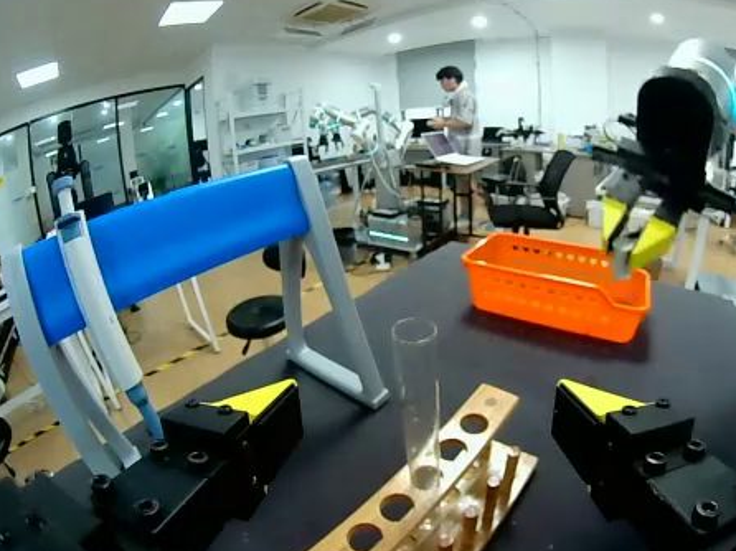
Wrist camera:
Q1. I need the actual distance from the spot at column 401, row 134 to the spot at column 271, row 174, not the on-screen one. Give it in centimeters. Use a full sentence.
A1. In the real scene, the spot at column 401, row 134 and the spot at column 271, row 174 are separated by 307.4 centimetres, point to point.

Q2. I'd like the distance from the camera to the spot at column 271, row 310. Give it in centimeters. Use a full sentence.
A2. By my estimate, the spot at column 271, row 310 is 146.1 centimetres from the camera.

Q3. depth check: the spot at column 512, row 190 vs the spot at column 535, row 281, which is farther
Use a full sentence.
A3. As for the spot at column 512, row 190 and the spot at column 535, row 281, the farther away is the spot at column 512, row 190.

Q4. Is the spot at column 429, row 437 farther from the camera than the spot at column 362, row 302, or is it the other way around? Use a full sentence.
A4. As for the spot at column 429, row 437 and the spot at column 362, row 302, the farther away is the spot at column 362, row 302.

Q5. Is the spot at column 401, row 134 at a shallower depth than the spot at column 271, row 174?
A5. nope

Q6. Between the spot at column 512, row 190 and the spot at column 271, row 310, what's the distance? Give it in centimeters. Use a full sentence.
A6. As the crow flies, the spot at column 512, row 190 to the spot at column 271, row 310 is 248.0 centimetres.

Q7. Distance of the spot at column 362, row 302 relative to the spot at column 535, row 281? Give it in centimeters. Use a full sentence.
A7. As the crow flies, the spot at column 535, row 281 to the spot at column 362, row 302 is 29.4 centimetres.

